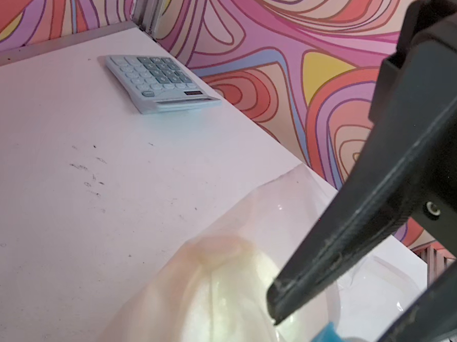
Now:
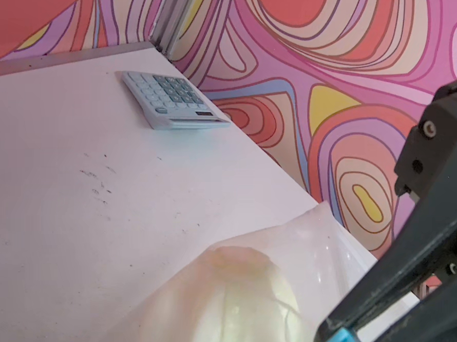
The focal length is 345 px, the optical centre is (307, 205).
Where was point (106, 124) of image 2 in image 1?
[93, 114]
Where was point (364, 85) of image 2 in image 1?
[358, 47]
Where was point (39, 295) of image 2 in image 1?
[39, 293]
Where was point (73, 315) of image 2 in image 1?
[75, 310]
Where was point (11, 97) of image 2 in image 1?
out of view
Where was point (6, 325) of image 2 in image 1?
[10, 326]
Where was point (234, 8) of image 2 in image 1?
out of view
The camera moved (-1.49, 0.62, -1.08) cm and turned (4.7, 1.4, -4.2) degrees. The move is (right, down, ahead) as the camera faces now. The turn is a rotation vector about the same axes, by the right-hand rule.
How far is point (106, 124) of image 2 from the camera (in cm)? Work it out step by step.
Same point in image 1: (93, 114)
Lens distortion: small, but non-square pixels can throw off triangulation
Depth by eye ≈ 47.5 cm
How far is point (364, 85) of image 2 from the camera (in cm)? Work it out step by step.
Same point in image 1: (358, 47)
Lens distortion: small, but non-square pixels can throw off triangulation
Depth by eye ≈ 62.6 cm
